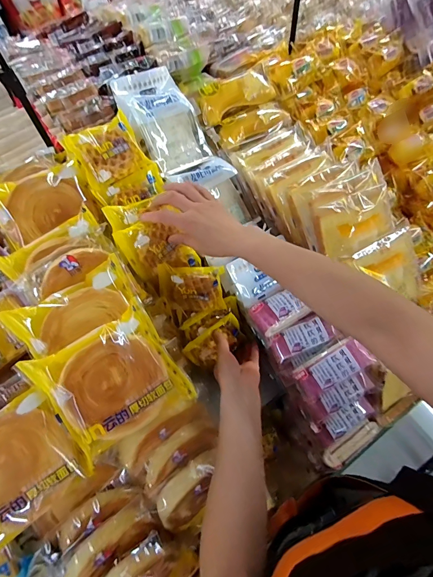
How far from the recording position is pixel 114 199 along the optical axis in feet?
1.764

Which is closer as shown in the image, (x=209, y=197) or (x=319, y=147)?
(x=209, y=197)

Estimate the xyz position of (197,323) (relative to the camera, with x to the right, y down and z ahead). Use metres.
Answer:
(-0.035, 0.062, 0.589)

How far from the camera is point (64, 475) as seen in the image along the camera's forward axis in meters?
0.391

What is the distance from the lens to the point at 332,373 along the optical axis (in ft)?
1.674

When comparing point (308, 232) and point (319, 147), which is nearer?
point (308, 232)

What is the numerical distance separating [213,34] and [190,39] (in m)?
0.077

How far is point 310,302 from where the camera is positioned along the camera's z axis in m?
0.407

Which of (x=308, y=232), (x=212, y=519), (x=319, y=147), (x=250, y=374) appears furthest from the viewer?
(x=319, y=147)

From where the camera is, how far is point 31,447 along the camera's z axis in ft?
1.330

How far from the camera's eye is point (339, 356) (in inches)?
20.15

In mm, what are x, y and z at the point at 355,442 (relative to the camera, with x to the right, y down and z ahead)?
(241, 266, 574)

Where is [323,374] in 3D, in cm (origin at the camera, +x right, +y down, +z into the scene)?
(16.6, 13.4, 51.2)

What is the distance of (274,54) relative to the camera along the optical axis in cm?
67.5

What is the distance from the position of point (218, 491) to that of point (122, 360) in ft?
0.622

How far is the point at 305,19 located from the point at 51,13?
6.457 ft

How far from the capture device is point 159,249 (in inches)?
20.19

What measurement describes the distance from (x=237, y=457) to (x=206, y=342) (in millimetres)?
215

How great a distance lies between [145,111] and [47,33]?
1.547 feet

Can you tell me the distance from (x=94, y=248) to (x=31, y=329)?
13.5 centimetres

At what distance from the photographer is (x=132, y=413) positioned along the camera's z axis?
41.0 cm

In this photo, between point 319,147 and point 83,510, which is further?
point 319,147

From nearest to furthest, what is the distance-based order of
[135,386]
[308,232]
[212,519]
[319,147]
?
[212,519] → [135,386] → [308,232] → [319,147]
